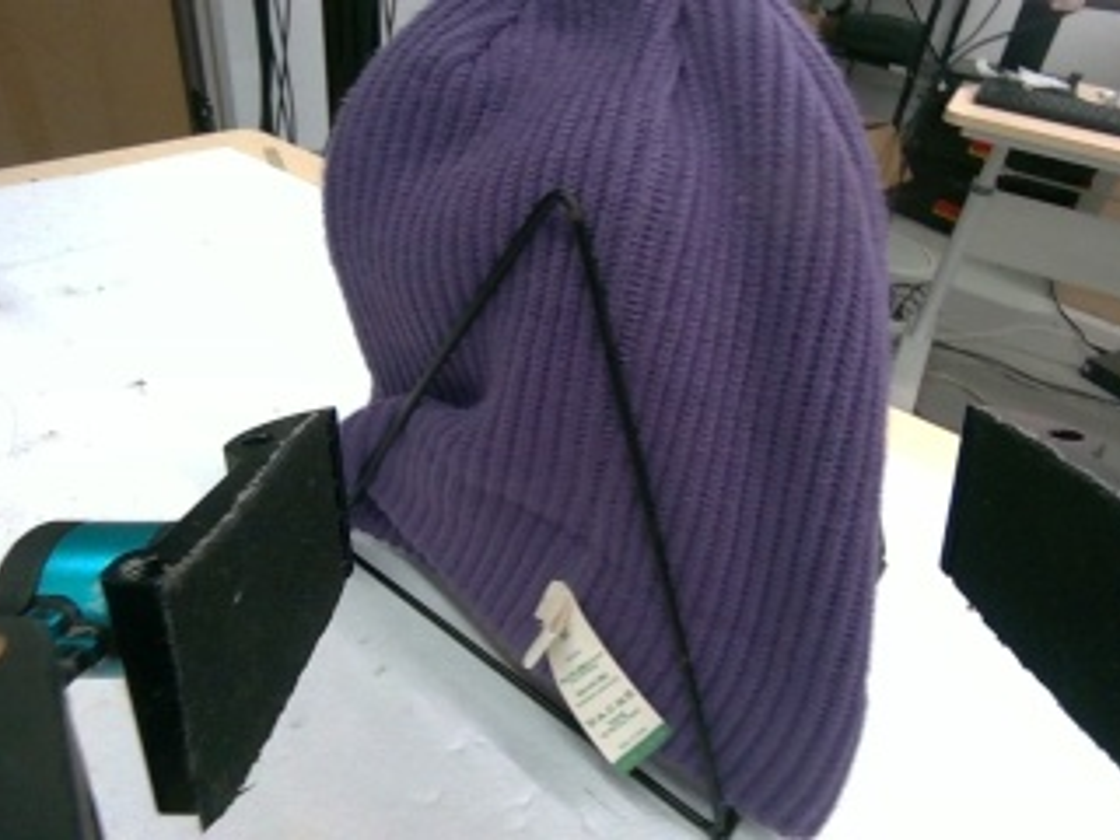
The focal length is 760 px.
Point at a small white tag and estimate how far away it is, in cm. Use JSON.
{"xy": [589, 670], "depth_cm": 22.8}
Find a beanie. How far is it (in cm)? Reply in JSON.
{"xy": [649, 295], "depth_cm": 18.7}
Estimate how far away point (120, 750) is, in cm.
23.9
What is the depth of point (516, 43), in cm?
21.0
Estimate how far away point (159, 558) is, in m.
0.07
